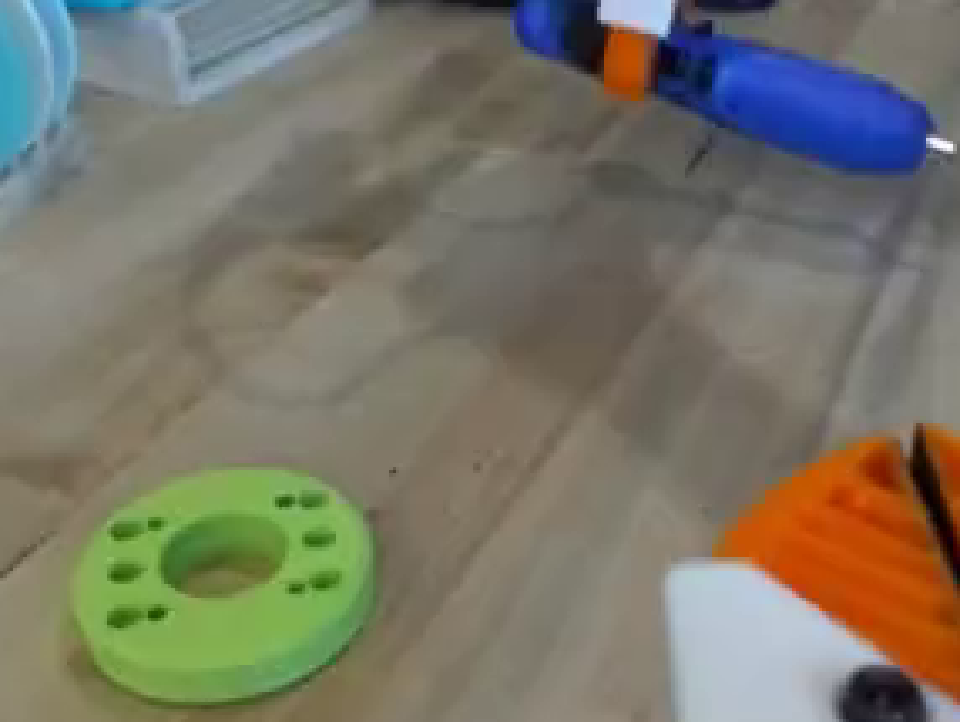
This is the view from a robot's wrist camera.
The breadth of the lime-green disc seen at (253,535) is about 88 mm.
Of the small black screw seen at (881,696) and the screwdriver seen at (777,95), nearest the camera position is the small black screw.
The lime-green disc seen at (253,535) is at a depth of 399 mm.
